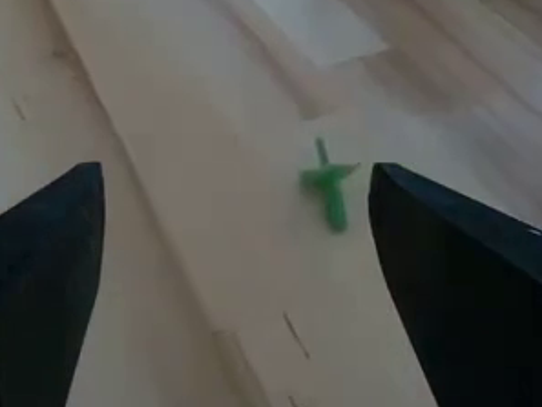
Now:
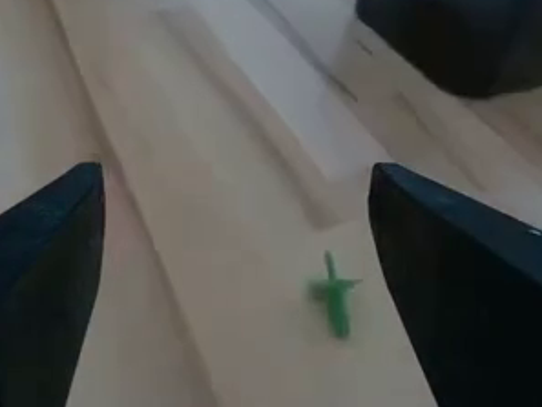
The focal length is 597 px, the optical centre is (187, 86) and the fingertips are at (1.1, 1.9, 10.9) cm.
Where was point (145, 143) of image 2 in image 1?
[112, 42]
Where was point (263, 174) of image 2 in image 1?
[246, 66]
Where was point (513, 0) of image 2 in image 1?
out of view
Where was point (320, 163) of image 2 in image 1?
[310, 54]
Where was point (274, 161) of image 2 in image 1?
[258, 53]
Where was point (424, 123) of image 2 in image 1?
[423, 9]
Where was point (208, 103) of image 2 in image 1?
out of view
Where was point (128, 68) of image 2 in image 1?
out of view
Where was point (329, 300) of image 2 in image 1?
[323, 190]
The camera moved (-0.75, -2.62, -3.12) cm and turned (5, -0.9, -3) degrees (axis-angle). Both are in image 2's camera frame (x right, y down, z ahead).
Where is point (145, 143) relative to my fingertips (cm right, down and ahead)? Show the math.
Match in image 1: (112, 42)
Lens distortion: small
Corrected for the turn = (112, 42) rotated by (-5, 0.9, 3) degrees = (123, 91)
Shift in y = 91 - 143 = -52 px
Pixels from centre = 91 - 86 = 5 px
Depth = (focal length * move down - pixels from centre * move ahead) / shift = (597 * (-2.62) - 5 * (-3.12)) / (-52) = (-1564.14 - (-15.6)) / (-52) = -1548.54 / (-52) = 29.8 cm
Right of the camera = (x - centre x) * depth / focal length = (145 - 187) * 29.8 / 597 = -2.1 cm
Down from the camera = (y - centre y) * depth / focal length = (143 - 86) * 29.8 / 597 = 2.8 cm
From the fingertips = (right, down, depth) - fingertips = (-2.1, 2.8, 29.8) - (1.1, 1.9, 10.9) = (-3.2, 0.9, 18.9) cm
Between the fingers? no
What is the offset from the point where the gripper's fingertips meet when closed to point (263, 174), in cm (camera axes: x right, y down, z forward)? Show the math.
Match in image 1: (246, 66)
Lens distortion: small
Corrected for the turn = (246, 66) rotated by (-5, 0.9, 3) degrees = (255, 121)
Shift in y = 121 - 174 = -53 px
Pixels from centre = 121 - 86 = 35 px
Depth = (focal length * move down - pixels from centre * move ahead) / shift = (597 * (-2.62) - 35 * (-3.12)) / (-53) = (-1564.14 - (-109.2)) / (-53) = -1454.94 / (-53) = 27.5 cm
Right of the camera = (x - centre x) * depth / focal length = (263 - 187) * 27.5 / 597 = 3.5 cm
Down from the camera = (y - centre y) * depth / focal length = (174 - 86) * 27.5 / 597 = 4.1 cm
From the fingertips = (right, down, depth) - fingertips = (3.5, 4.1, 27.5) - (1.1, 1.9, 10.9) = (2.4, 2.2, 16.6) cm
Between the fingers? no
